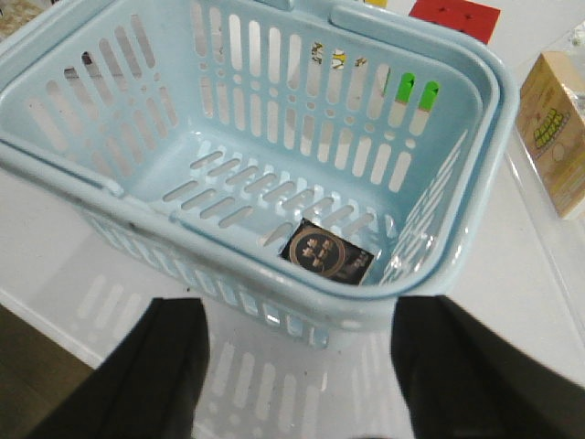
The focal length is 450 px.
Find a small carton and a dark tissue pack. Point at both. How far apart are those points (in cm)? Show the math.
Small carton: at (554, 133), depth ≈ 44.6 cm
Dark tissue pack: at (325, 255), depth ≈ 39.2 cm
Offset across the image ≈ 25.6 cm
Depth offset = 44.6 - 39.2 = 5.4 cm
Straight-line distance = √(offset across the image² + depth offset²) = √(25.6² + 5.4²) = 26.2 cm
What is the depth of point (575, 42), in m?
0.47
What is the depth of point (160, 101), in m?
0.43
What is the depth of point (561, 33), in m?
0.61
